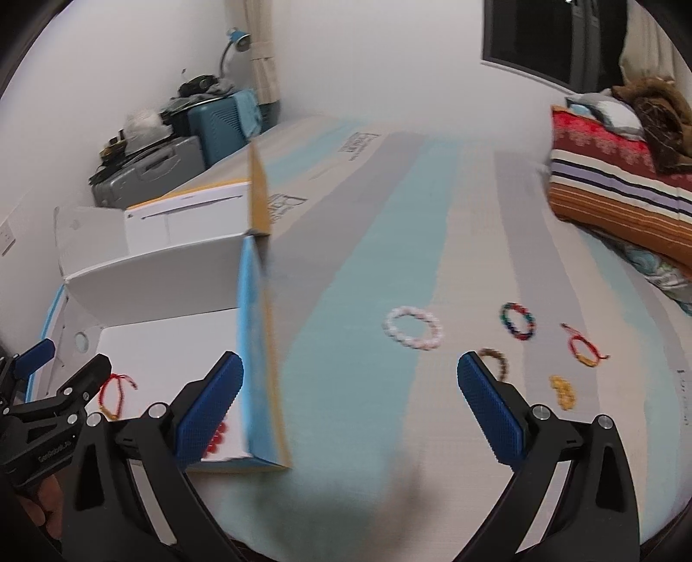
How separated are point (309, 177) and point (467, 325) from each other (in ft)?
1.990

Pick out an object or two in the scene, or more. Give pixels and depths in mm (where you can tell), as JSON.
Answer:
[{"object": "striped folded blanket", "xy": [618, 190]}, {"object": "grey-and-pale-blue striped bedsheet", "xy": [367, 242], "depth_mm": 487}]

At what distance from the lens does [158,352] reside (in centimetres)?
29.2

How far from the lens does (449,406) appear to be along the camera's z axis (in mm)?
259

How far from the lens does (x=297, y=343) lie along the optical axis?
0.320 meters

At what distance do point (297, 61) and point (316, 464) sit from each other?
146.1cm

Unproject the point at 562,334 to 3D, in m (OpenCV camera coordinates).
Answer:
(0.331, 0.084, 0.322)

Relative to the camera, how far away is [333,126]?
1042mm

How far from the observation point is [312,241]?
482 millimetres

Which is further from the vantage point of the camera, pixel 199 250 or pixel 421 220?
pixel 421 220

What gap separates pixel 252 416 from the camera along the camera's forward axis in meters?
0.154

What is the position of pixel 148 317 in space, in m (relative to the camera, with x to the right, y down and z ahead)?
(-0.318, 0.056, 0.321)

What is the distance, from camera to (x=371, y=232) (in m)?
0.514

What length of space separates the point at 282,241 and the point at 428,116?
36.72 inches

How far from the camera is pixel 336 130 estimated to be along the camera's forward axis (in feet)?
3.330

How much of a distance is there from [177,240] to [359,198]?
1.412ft

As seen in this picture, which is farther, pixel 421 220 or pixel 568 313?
pixel 421 220
